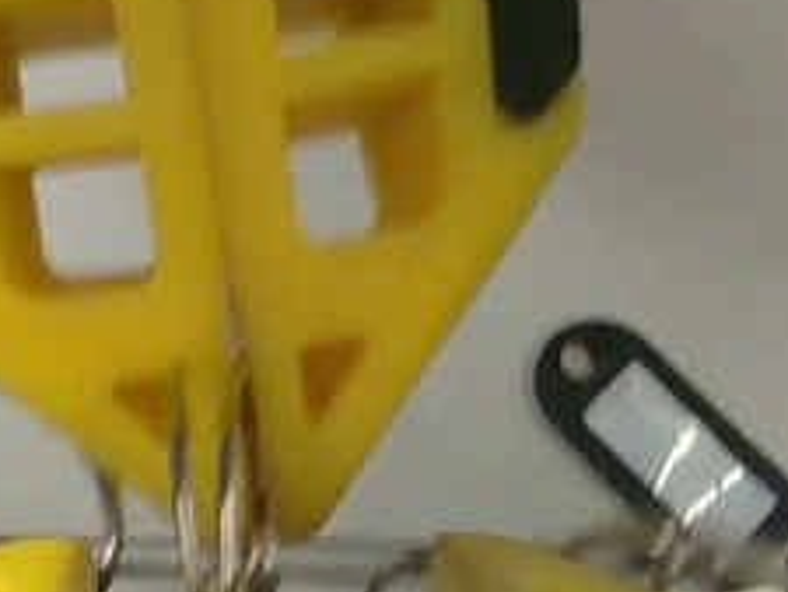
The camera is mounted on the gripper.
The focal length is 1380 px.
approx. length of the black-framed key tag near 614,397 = 43 mm
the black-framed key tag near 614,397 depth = 217 mm
